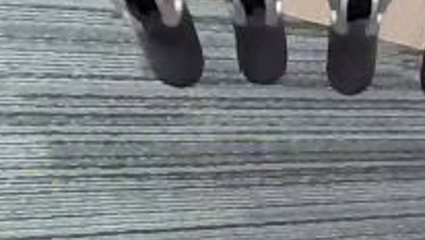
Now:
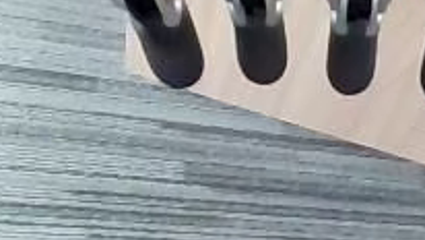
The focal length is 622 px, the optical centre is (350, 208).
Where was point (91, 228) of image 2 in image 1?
[51, 134]
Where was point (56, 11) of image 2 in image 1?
out of view
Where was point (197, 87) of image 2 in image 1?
out of view
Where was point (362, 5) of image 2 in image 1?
on the gripper
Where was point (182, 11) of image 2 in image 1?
on the gripper
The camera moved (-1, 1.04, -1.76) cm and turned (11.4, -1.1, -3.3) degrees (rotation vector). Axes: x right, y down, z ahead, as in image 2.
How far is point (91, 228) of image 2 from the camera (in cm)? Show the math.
Match in image 1: (51, 134)
Lens distortion: small
Without the rotation = (51, 134) rotated by (-11.4, 1.1, 3.3) degrees = (69, 242)
Disparity in x = 69 − 91 = -22 px
Pixels from centre = 69 − 350 = -281 px
Depth = (focal length × move right − pixels from centre × move ahead) ÷ disparity = (622 × (-1) − (-281) × (-1.76)) ÷ (-22) = (-622 − 494.56) ÷ (-22) = -1116.56 ÷ (-22) = 50.8 cm
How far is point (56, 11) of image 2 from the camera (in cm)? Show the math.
Match in image 1: out of view, so can't triangulate
Depth by eye ≈ 57.5 cm
